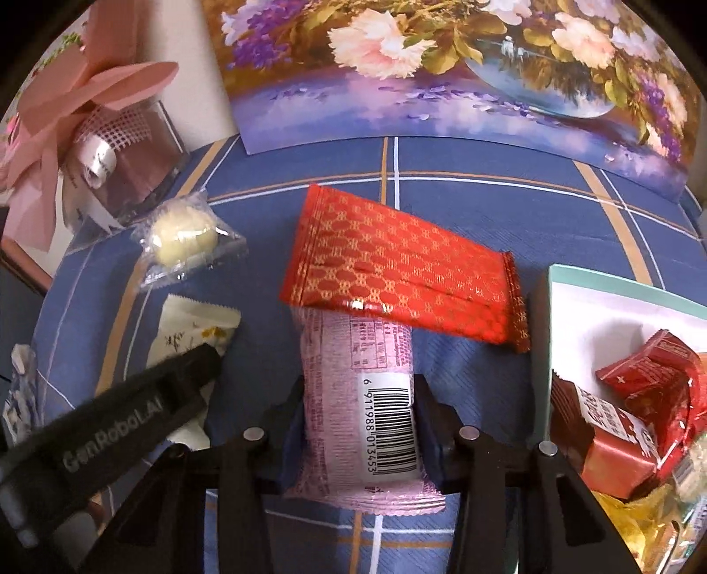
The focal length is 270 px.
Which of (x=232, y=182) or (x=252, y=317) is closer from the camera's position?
(x=252, y=317)

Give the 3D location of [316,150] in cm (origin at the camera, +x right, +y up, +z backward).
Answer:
(-4.0, 15.2, -22.3)

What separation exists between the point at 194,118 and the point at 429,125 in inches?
12.16

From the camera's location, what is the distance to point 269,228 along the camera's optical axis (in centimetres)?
18.3

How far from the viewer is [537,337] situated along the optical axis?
0.107m

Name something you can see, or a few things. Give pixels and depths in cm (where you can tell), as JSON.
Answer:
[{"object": "pink ribboned gift box", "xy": [110, 146]}, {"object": "flower painting", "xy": [441, 75]}, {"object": "pink snack packet", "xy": [357, 398], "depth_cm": 9.2}, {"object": "red patterned packet", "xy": [397, 270], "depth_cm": 10.3}]

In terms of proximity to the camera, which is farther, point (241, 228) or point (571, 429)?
point (241, 228)

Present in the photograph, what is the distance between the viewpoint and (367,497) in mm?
80

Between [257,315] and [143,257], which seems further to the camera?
[143,257]

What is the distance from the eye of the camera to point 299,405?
0.093 metres

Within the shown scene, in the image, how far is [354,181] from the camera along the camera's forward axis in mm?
192

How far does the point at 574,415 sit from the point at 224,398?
0.171 meters

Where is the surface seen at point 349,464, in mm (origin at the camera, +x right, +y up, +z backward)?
(-3, -53, -84)

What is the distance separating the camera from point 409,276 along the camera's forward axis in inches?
4.08

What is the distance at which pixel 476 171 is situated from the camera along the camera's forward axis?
18.2cm

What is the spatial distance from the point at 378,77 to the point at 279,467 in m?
0.268

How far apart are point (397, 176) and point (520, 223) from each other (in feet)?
0.321

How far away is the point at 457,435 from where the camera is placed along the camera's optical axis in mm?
73
